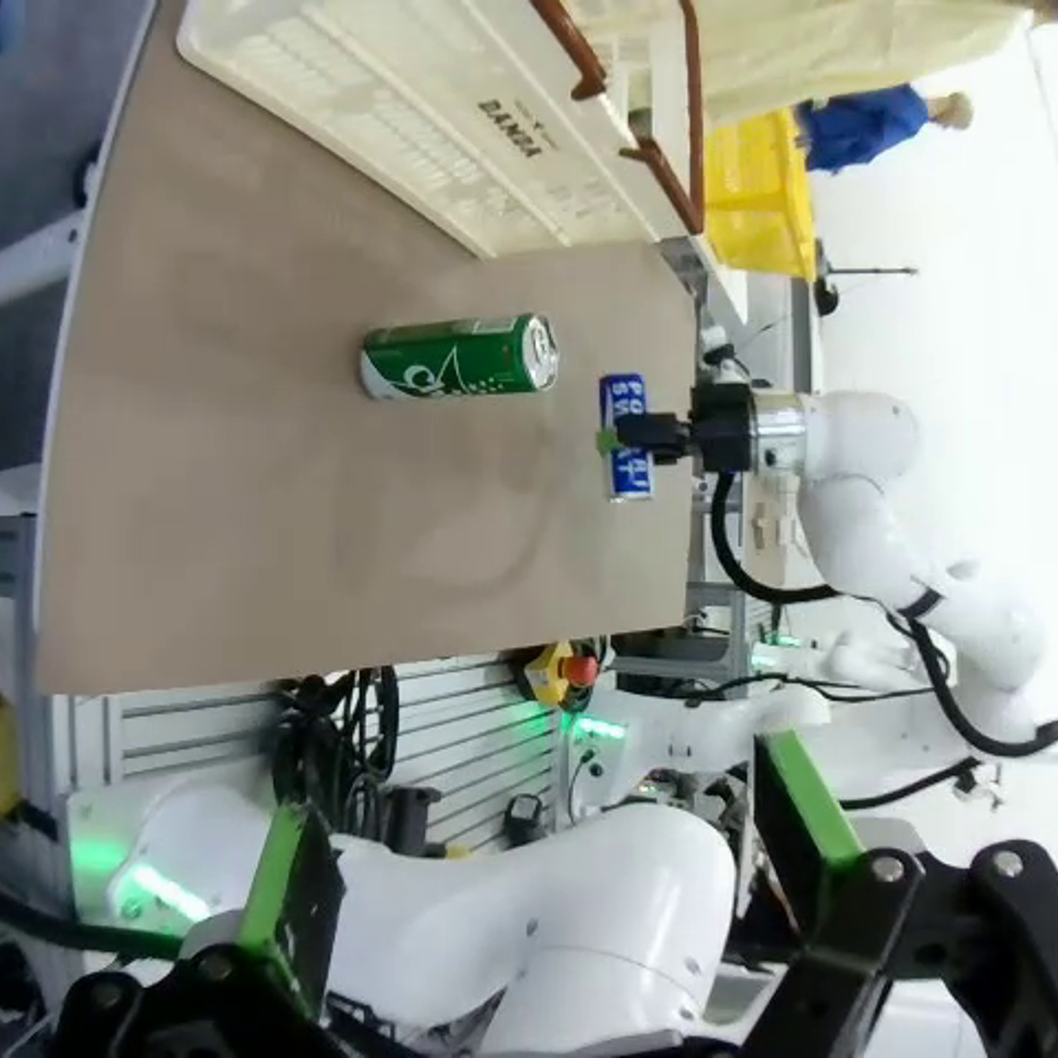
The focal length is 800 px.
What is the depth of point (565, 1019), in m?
0.365
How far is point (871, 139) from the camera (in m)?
2.627
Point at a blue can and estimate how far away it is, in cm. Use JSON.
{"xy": [629, 477], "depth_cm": 83.1}
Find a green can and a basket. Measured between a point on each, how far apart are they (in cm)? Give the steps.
Green can: pixel (459, 358), depth ~ 51.4 cm
Basket: pixel (437, 113), depth ~ 45.3 cm
Offset across the image ~ 15.0 cm
Depth offset = 51.4 - 45.3 = 6.1 cm
Straight-line distance = sqrt(offset across the image**2 + depth offset**2) = sqrt(15.0**2 + 6.1**2) = 16.2 cm
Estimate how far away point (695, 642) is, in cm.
319.1
